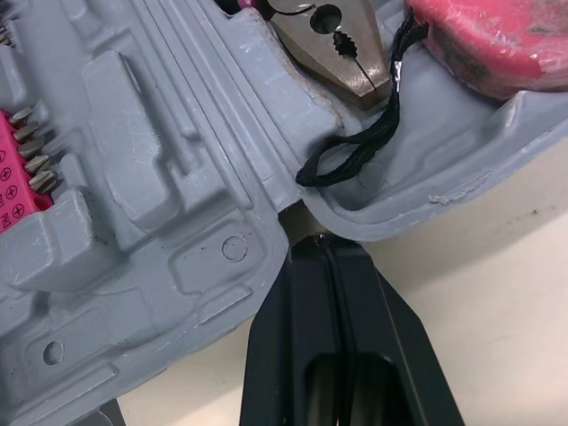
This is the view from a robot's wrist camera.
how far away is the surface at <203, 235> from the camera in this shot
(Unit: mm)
~110 mm
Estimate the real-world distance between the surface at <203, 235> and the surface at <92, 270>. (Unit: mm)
~37 mm
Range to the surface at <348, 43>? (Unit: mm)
~102 mm
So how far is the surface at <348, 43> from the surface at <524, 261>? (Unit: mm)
~82 mm
